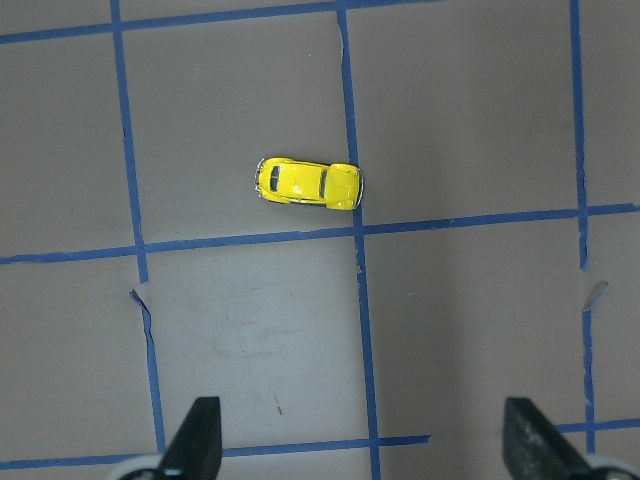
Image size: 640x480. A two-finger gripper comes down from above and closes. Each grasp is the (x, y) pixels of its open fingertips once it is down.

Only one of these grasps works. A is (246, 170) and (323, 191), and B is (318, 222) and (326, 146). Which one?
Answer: B

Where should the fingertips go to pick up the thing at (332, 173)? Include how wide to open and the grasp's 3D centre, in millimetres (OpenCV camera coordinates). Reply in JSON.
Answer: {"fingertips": [[306, 213], [312, 154]], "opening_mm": 63, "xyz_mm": [-14, -62, 492]}

